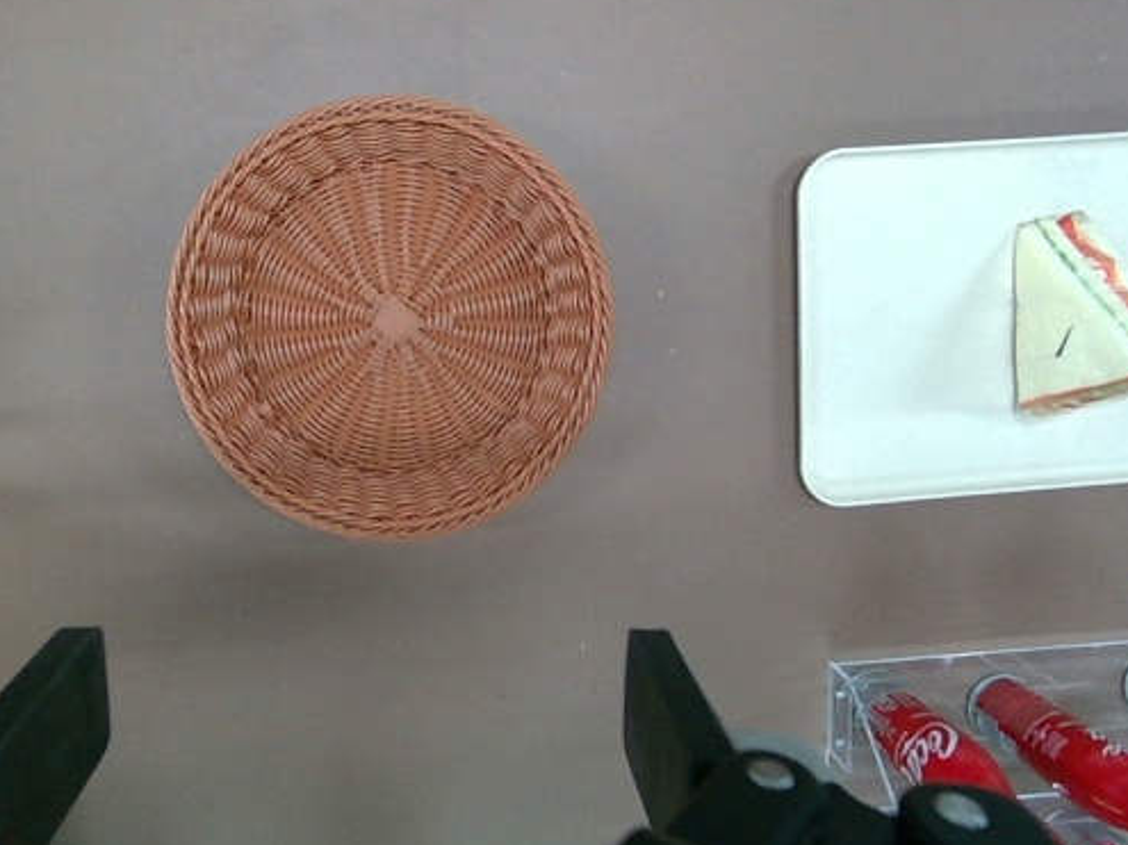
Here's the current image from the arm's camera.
Input: If I add a logo on one half, which half makes it overlap the tray seen at (905, 228), left or right? Format: JSON
Output: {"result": "right"}
Input: Suppose the arm on whichever side of the frame is closer handles the basket seen at (390, 281). Is that the right-side arm? Format: JSON
Output: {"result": "no"}
